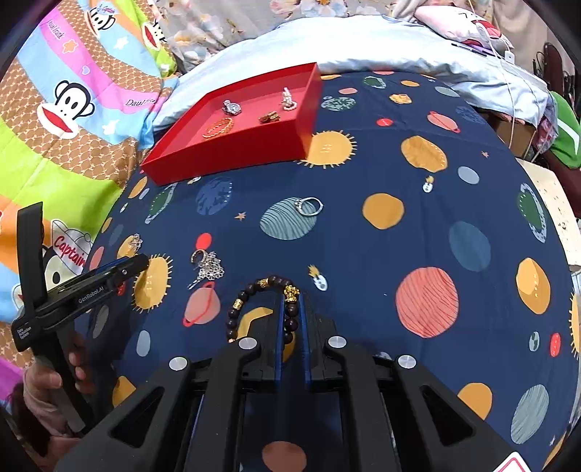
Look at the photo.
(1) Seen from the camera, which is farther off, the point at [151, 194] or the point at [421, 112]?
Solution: the point at [151, 194]
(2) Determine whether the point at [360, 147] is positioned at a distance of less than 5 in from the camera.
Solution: no
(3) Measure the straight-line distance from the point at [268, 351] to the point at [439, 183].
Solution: about 7.6 in
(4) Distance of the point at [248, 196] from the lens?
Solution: about 8.7 in
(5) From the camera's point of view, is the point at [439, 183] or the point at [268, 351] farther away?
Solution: the point at [439, 183]
